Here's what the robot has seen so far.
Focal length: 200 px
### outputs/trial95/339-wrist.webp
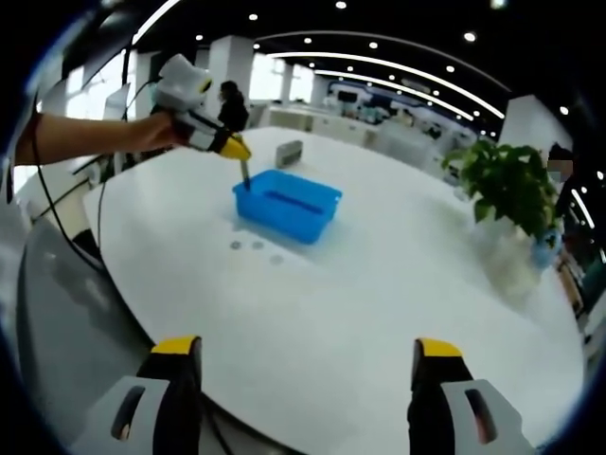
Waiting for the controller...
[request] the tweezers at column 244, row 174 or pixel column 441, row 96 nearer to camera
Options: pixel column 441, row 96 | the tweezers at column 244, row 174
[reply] the tweezers at column 244, row 174
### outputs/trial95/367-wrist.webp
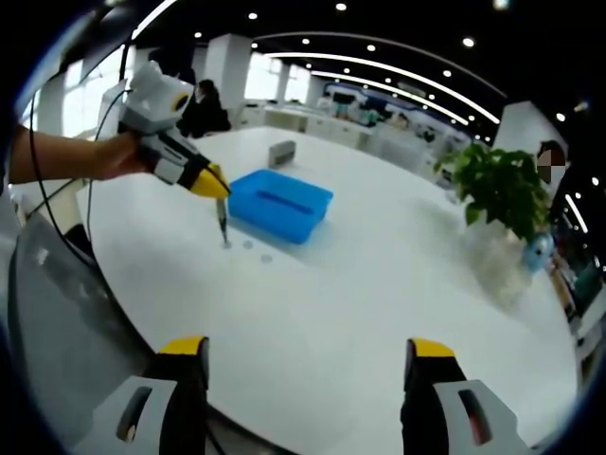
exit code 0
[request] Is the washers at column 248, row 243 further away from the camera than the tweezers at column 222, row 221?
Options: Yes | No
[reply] Yes
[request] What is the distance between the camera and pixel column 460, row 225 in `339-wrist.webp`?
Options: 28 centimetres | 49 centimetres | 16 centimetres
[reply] 49 centimetres
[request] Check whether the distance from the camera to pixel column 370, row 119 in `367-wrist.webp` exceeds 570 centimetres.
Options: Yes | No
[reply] No
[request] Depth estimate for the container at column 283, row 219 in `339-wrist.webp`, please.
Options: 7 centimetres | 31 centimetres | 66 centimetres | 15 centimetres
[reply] 31 centimetres
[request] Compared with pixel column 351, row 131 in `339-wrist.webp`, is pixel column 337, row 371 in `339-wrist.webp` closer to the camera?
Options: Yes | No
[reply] Yes
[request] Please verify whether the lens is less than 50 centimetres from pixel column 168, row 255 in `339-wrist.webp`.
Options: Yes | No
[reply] Yes
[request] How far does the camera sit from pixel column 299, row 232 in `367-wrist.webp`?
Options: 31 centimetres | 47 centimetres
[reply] 31 centimetres
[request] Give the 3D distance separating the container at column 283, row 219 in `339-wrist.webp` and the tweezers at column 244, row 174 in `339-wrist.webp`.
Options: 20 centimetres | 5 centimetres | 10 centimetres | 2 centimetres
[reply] 10 centimetres
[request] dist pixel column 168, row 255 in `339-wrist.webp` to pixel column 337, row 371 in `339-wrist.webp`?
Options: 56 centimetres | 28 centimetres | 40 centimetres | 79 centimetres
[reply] 28 centimetres
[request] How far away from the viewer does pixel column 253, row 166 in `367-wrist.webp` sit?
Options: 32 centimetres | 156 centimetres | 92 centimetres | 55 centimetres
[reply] 55 centimetres
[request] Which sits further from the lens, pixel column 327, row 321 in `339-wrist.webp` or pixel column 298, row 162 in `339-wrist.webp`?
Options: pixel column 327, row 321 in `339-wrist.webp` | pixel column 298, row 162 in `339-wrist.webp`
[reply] pixel column 298, row 162 in `339-wrist.webp`
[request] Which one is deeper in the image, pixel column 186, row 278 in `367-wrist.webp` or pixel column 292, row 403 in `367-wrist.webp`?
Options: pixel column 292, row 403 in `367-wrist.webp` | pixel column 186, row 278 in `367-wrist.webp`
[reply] pixel column 186, row 278 in `367-wrist.webp`
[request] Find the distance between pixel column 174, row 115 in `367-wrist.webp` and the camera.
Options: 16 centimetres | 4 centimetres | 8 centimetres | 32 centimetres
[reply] 16 centimetres
